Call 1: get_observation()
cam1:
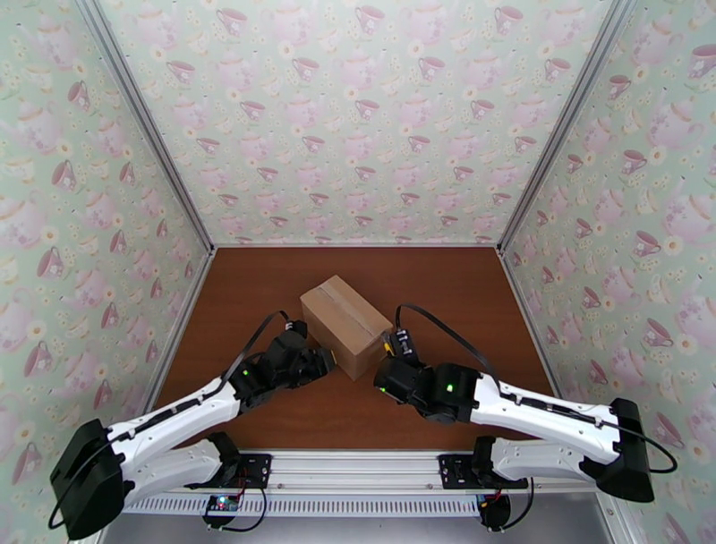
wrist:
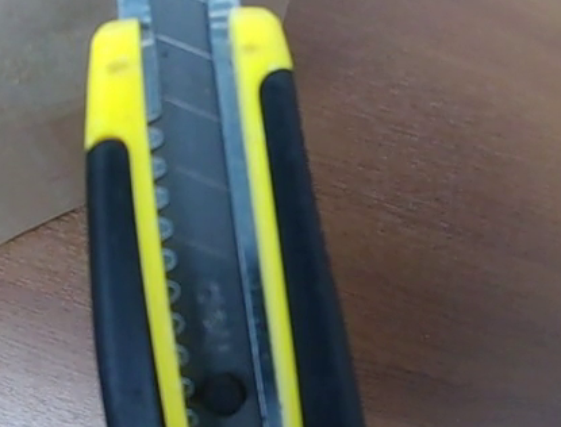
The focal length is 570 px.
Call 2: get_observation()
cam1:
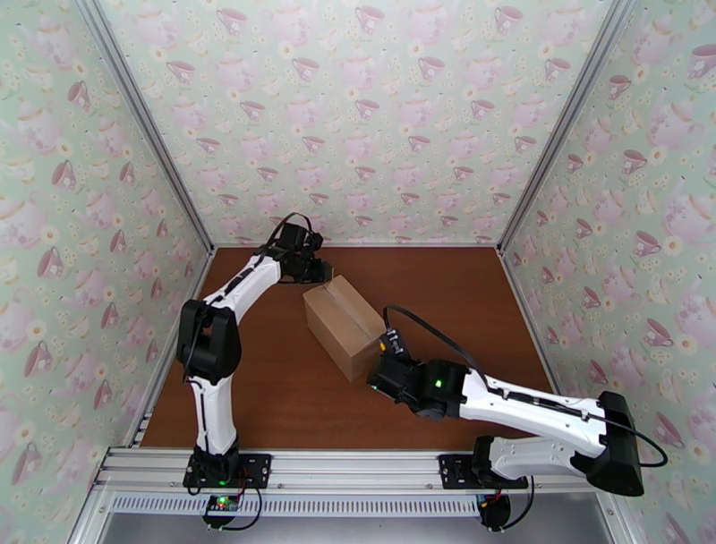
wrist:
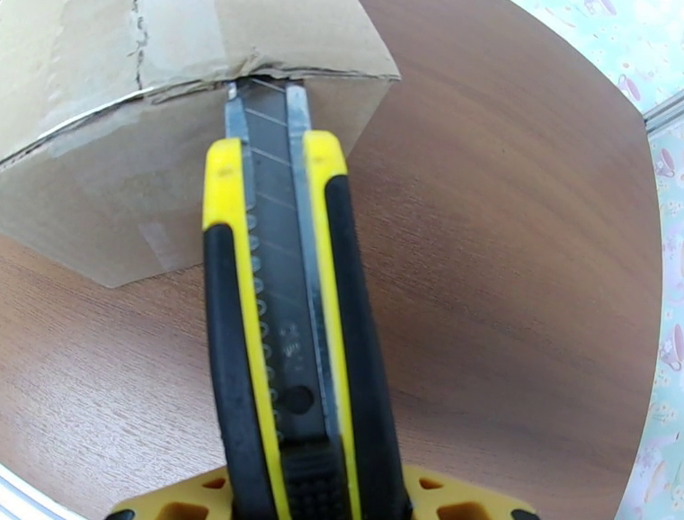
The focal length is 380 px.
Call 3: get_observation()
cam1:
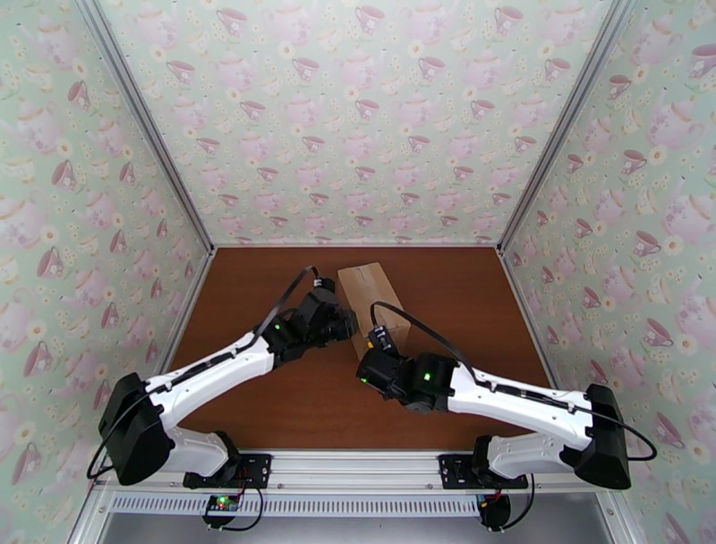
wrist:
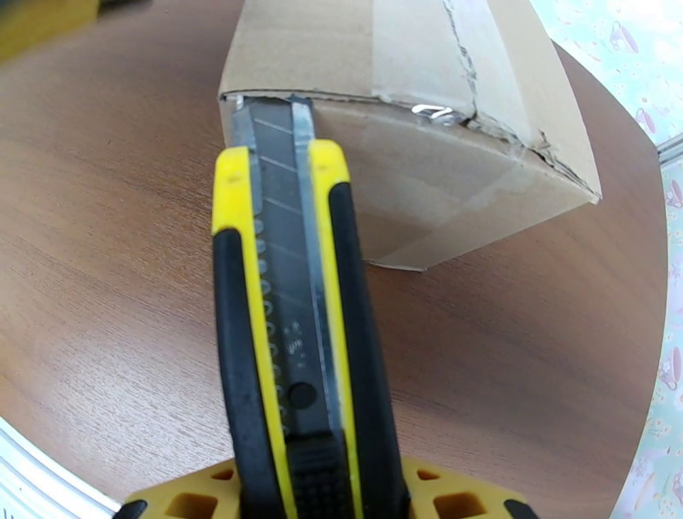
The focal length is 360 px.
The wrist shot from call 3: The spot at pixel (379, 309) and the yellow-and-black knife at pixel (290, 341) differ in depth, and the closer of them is the yellow-and-black knife at pixel (290, 341).
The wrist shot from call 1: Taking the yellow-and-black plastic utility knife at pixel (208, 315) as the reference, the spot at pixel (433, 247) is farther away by 18.0 cm.
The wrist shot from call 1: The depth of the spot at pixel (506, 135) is 26.6 cm.
